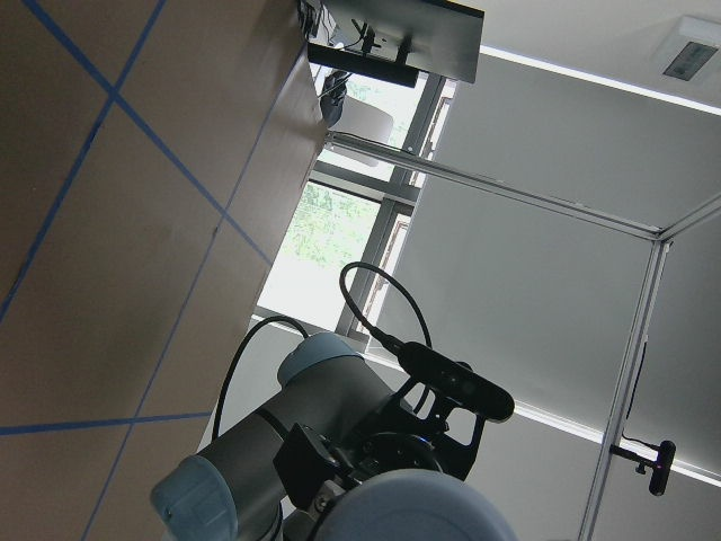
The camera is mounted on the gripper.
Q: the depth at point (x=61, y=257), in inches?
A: 23.6 in
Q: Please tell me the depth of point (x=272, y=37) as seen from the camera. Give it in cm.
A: 92.3 cm
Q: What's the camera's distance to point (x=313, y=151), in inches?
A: 54.0 in
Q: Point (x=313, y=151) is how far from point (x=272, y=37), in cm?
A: 46.0 cm
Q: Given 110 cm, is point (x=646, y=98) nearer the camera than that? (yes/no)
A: no
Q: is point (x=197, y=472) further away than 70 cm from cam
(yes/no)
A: no
